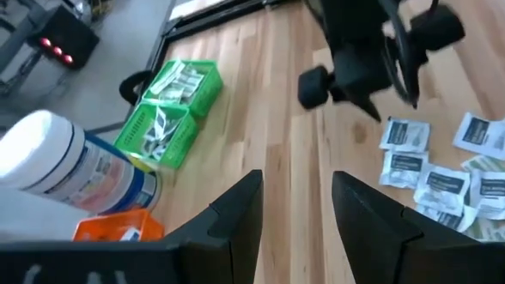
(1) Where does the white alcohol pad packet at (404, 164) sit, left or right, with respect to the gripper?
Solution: right
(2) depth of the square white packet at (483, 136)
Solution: 0.337 metres
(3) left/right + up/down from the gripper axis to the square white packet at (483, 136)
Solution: 0.243 metres to the right and 0.058 metres down
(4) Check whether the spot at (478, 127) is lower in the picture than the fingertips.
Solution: no
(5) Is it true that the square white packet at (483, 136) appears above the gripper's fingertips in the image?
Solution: yes
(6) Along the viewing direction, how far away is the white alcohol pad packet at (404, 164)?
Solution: 0.360 metres
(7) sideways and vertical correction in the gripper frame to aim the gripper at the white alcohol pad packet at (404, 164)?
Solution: 0.155 metres to the right and 0.099 metres down
